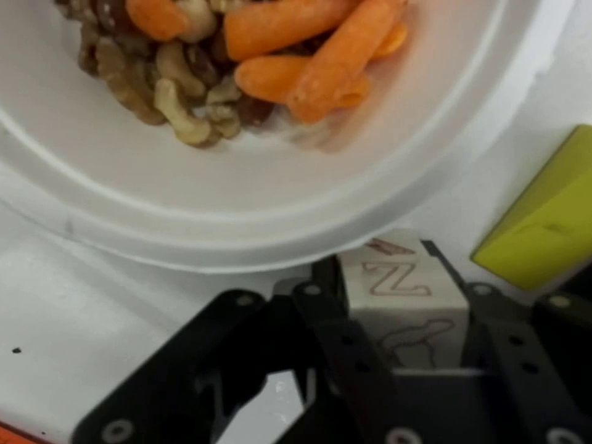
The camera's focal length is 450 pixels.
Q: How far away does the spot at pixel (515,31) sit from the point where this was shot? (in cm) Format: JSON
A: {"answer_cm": 9.8}
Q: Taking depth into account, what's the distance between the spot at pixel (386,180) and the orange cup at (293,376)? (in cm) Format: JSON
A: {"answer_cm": null}
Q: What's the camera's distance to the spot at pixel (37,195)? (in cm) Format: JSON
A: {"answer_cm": 10.6}
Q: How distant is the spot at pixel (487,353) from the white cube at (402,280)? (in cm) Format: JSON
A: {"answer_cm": 3.5}
